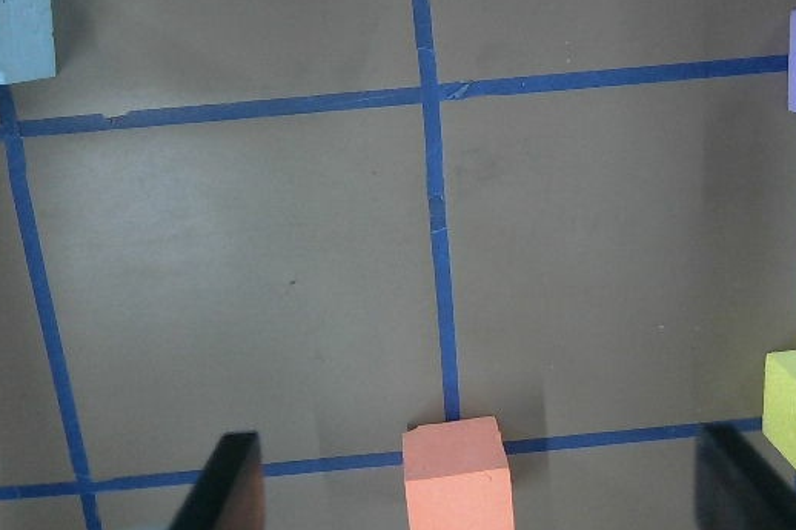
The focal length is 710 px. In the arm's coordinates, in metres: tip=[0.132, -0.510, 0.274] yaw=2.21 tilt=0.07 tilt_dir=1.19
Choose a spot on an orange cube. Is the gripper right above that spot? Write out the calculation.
Orange cube: at (457, 470)
Spot straight below the gripper: (426, 207)
Error right in the picture ≈ 0.013 m
Error up in the picture ≈ -0.148 m
Picture right, in the arm's axes = (cos(yaw), sin(yaw)) = (cos(2.21), sin(2.21)) = (-0.597, 0.803)
Picture up, in the arm's axes = (-sin(yaw), cos(yaw)) = (-0.803, -0.597)
Move = error right × picture right + error up × picture up = 0.013 × (-0.597, 0.803) + (-0.148) × (-0.803, -0.597) = (0.111, 0.099) m
Target = tip + move = (0.132, -0.510) + (0.111, 0.099) = (0.243, -0.411) m
Length of the move = √(0.111² + 0.099²) = 0.149 m
Lined up (within 0.02 m)? 0.149 ≥ 0.02, so no
